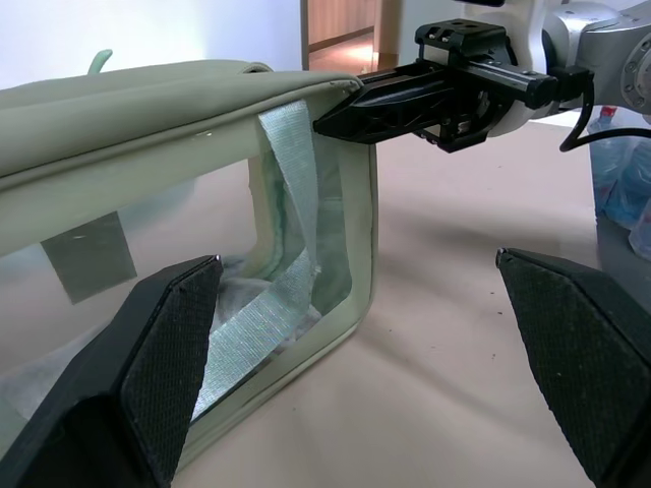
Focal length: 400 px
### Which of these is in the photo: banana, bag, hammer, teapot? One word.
Bag

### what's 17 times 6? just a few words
It's 102

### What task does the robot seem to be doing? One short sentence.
It seems to be handling a green bag with clear sides on a table.

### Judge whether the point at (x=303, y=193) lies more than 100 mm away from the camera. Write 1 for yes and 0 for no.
1

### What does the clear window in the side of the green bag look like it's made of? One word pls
Plastic

